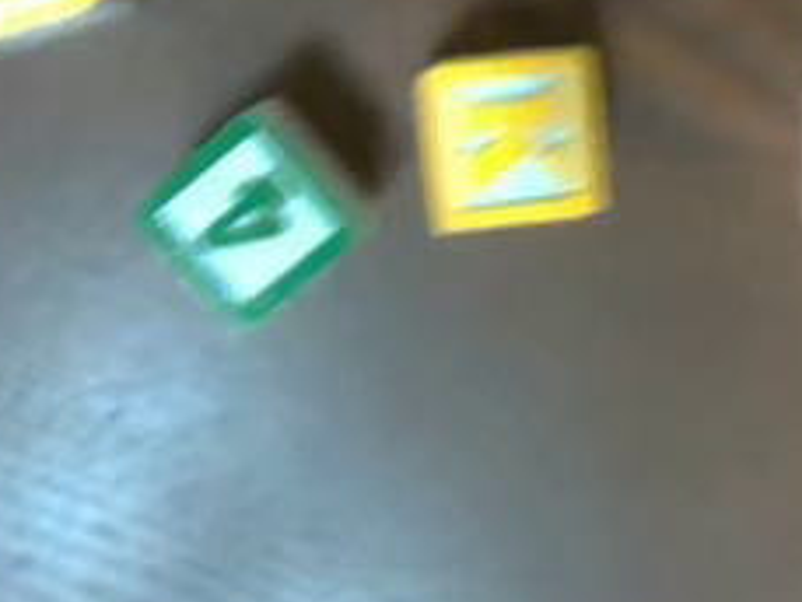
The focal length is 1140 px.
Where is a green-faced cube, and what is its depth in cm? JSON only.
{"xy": [257, 215], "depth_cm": 20.5}
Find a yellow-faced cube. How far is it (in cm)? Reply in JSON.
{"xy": [506, 106], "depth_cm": 20.5}
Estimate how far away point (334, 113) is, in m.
0.231
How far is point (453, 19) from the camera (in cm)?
23.0
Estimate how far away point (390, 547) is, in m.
0.254
